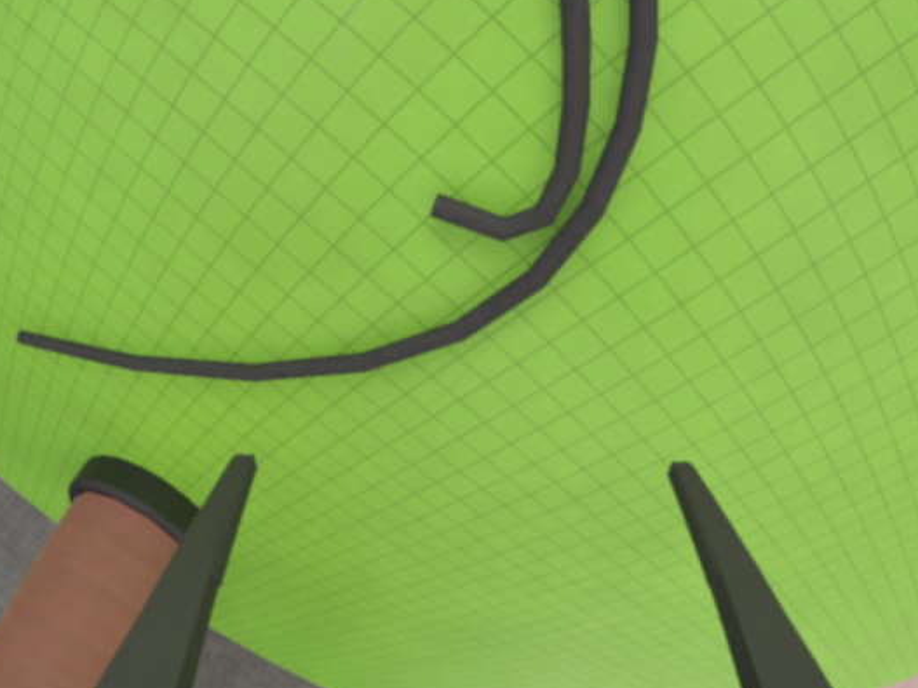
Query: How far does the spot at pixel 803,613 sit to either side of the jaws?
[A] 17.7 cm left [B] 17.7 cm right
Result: B
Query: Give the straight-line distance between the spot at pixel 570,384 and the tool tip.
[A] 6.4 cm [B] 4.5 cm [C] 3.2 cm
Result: B
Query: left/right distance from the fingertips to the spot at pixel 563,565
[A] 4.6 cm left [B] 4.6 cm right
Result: B
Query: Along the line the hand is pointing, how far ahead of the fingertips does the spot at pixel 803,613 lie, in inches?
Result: 0.5 in.
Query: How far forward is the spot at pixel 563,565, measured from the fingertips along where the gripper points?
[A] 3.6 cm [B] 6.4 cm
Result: A
